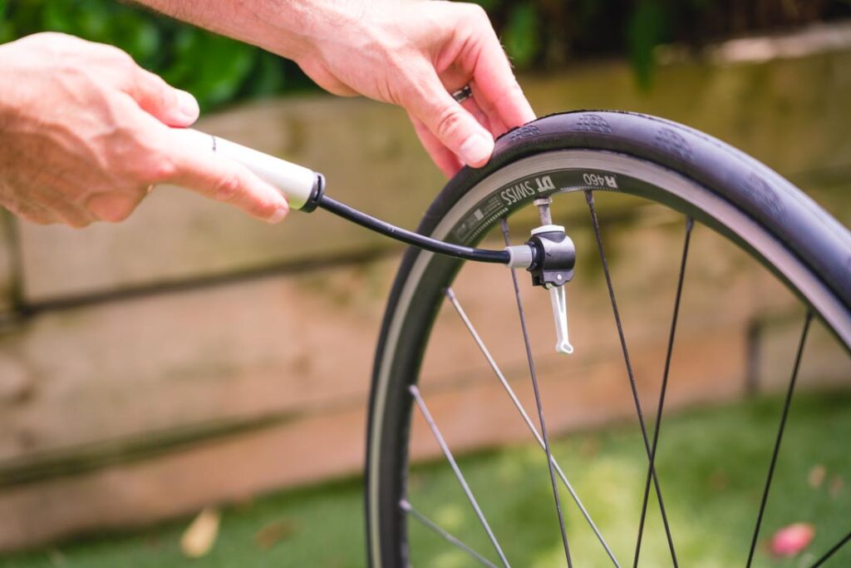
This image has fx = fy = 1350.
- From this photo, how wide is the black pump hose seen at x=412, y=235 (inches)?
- about 0.3 in
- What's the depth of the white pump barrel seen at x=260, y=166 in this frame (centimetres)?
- about 79.9 cm
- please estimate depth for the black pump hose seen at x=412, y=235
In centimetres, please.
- about 84.2 cm
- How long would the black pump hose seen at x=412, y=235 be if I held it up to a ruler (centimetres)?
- about 12.4 cm
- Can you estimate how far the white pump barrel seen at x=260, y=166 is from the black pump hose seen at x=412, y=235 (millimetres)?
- about 107 mm
